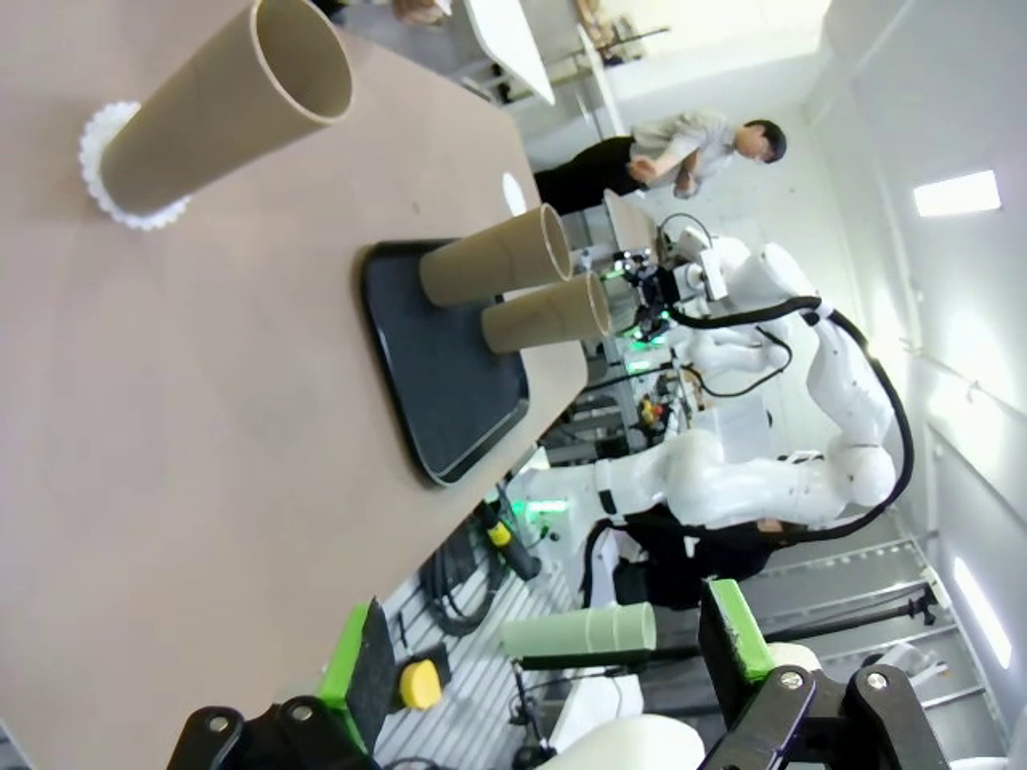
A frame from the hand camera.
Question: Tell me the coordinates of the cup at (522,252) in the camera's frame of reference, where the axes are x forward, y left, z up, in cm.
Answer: (59.3, -1.0, 14.6)

